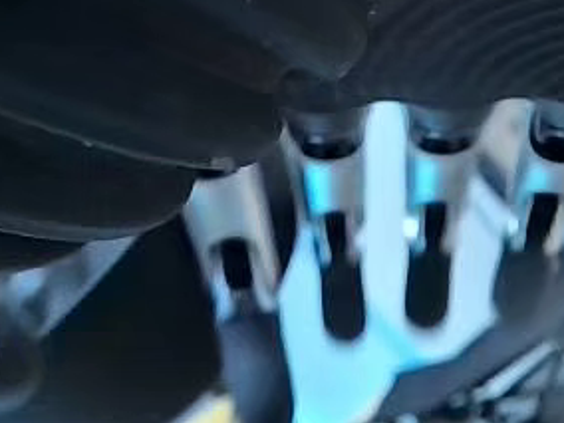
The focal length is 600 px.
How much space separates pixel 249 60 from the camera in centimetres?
6.6

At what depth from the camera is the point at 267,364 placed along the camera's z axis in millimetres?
130

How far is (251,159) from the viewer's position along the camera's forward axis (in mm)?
72

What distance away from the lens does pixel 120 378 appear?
139 millimetres

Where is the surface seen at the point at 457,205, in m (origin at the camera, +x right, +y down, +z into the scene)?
(0.036, -0.001, 0.124)

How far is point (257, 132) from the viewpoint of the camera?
7.1 centimetres

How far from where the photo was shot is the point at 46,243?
0.262 ft

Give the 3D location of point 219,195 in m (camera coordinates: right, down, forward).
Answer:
(-0.011, -0.002, 0.117)

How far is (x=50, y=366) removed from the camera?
13.2 centimetres

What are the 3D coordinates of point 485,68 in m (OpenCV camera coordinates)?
(0.027, -0.018, 0.081)

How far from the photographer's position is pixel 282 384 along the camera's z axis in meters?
0.13

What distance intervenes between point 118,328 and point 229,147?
8.0 cm

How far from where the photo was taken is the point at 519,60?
0.08m

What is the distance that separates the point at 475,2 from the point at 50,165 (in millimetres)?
49
